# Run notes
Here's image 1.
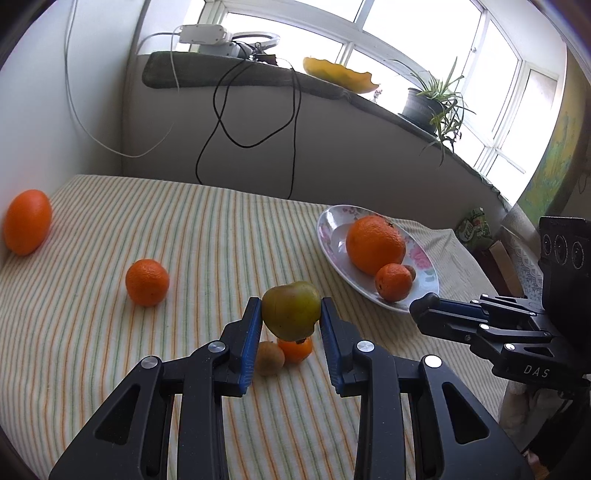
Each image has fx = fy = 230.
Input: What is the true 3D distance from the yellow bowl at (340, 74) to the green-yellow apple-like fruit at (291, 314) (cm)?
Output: 51.6 cm
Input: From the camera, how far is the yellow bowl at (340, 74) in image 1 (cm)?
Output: 39.4 cm
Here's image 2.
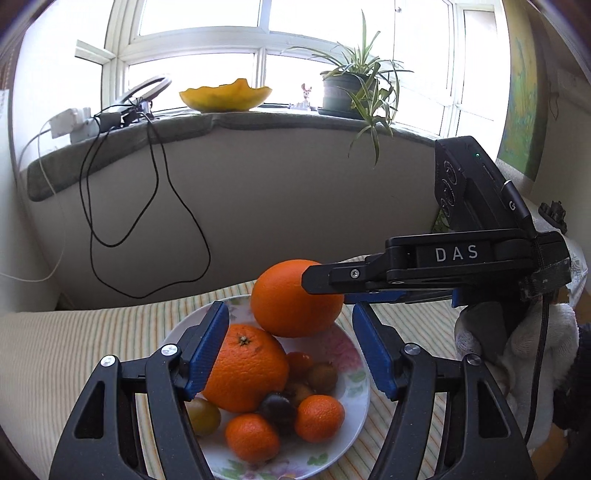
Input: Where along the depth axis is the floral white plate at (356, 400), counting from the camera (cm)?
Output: 14.4 cm
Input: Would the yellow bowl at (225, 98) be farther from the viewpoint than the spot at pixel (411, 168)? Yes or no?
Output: no
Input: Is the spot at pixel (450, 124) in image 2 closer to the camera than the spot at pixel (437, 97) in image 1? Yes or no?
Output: no
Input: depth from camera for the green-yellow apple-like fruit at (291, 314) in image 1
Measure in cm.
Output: 10.6 cm
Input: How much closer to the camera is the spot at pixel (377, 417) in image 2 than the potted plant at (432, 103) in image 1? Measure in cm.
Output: 28.7 cm
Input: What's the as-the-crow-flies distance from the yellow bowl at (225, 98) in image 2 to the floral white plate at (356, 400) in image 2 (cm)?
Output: 44.6 cm
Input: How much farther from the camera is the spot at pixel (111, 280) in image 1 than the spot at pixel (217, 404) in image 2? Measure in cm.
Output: 3.2 cm
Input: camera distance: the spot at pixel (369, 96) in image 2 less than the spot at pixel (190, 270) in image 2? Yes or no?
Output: yes
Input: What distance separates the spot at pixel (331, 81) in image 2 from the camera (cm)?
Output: 38.5 cm
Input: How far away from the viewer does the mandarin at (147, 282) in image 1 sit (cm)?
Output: 14.2 cm
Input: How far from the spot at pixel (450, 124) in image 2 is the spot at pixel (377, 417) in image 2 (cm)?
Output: 216.7 cm
